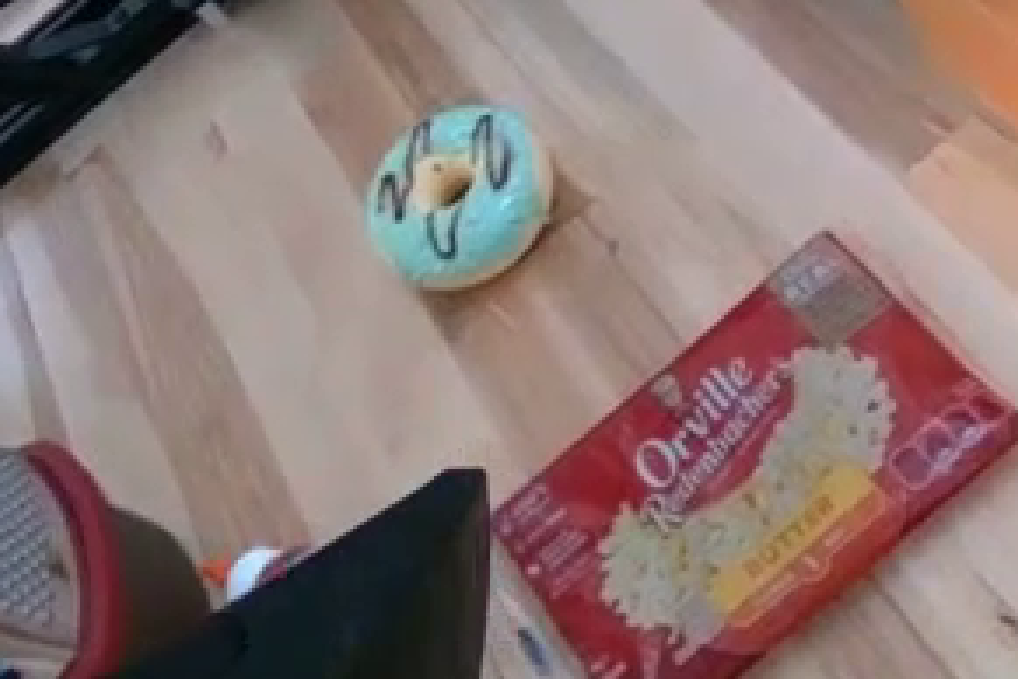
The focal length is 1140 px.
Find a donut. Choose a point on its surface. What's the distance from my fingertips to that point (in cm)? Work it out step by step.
Where the fingertips would meet: pixel (768, 521), depth ≈ 10.9 cm
Donut: pixel (467, 176), depth ≈ 47.6 cm
Forward = object depth − fingertip depth = 47.6 − 10.9 = 36.7 cm
Right of the fingertips ≈ -9.0 cm
Down from the fingertips ≈ -8.1 cm
Straight-line distance = √(forward² + right² + down²) = √(36.7² + (-9.0)² + (-8.1)²) = 38.6 cm
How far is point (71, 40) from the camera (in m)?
0.617
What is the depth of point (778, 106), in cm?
45.7
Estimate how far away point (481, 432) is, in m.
0.443
